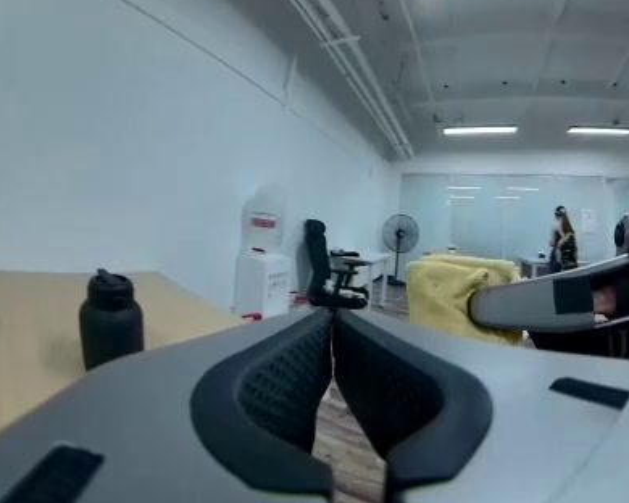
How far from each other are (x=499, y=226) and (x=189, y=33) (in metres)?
5.31

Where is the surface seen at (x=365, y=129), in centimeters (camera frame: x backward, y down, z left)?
(-370.8, -203.9, -85.1)

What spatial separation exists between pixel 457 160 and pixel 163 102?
16.414 ft

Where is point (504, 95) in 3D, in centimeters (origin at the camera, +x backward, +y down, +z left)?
(-293.8, -255.3, -331.8)

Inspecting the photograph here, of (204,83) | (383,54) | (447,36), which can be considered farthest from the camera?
(383,54)

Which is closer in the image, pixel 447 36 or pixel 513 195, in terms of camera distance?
pixel 447 36

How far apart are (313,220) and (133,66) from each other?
2.18 metres

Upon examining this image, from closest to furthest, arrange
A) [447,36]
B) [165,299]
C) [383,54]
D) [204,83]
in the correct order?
[165,299] → [204,83] → [447,36] → [383,54]

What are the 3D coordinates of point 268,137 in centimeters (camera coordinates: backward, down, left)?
(-201.4, -100.0, 43.0)

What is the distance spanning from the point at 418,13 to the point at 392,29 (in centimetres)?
46.9

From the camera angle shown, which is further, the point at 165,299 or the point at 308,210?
the point at 308,210

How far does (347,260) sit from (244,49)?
8.025 ft

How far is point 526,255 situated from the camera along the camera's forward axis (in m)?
3.69

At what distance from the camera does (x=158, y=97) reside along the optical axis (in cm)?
118.9

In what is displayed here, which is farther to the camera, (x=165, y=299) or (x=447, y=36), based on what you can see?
(x=447, y=36)

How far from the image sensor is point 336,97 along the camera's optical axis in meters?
2.82

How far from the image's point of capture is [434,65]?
112.86 inches

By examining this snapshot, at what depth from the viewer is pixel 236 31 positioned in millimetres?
1447

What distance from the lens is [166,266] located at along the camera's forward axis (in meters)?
1.50

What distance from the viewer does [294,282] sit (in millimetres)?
2640

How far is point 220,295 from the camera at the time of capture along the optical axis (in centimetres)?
188.8

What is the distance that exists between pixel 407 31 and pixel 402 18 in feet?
0.78

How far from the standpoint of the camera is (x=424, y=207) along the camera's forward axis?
15.279 ft
